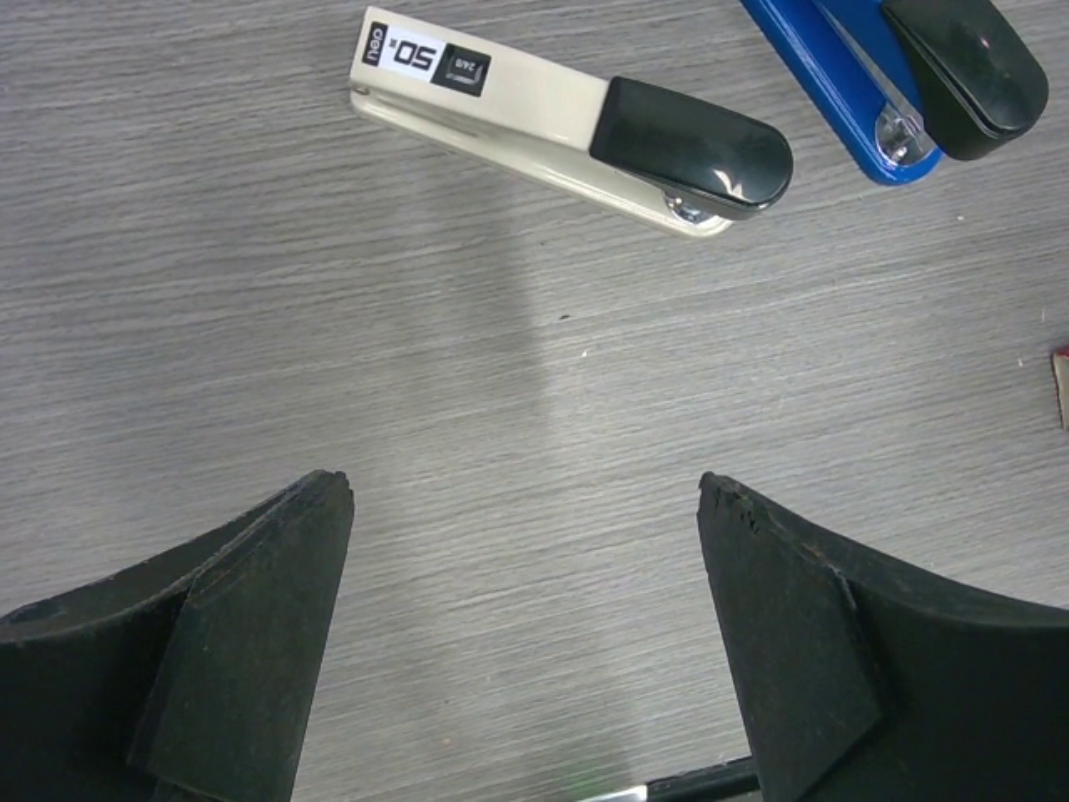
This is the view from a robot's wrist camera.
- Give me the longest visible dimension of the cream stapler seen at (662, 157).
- 14.0cm
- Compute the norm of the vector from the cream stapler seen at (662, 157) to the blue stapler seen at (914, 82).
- 9.3cm
